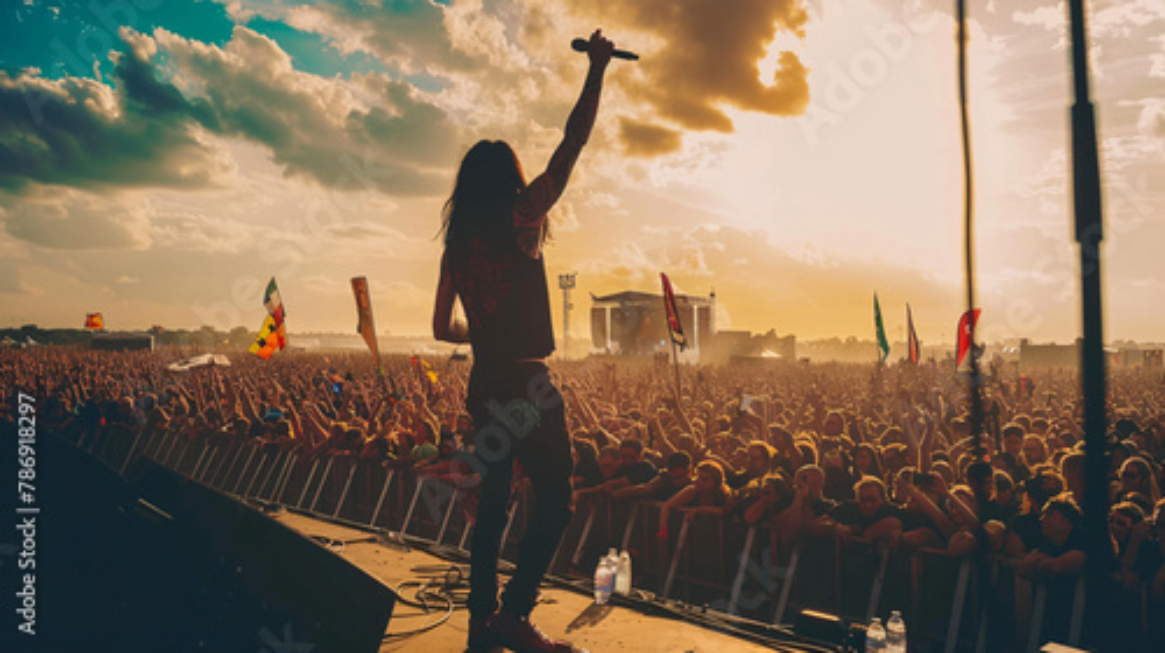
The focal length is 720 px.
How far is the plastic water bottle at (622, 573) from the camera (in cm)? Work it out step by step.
Edge pixels: (626, 550), (622, 596)
Real span ~ 33.8 cm
Span in the image = sqrt((626 - 622)**2 + (596 - 550)**2) = 46 px
Distance from the camera = focal length * real span / span in the image = 720 * 33.8 / 46 = 529.0 cm
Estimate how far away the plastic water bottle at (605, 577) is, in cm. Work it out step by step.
Edge pixels: (606, 555), (603, 605)
Real span ~ 30.4 cm
Span in the image = sqrt((606 - 603)**2 + (605 - 555)**2) = 50 px
Distance from the camera = focal length * real span / span in the image = 720 * 30.4 / 50 = 437.8 cm
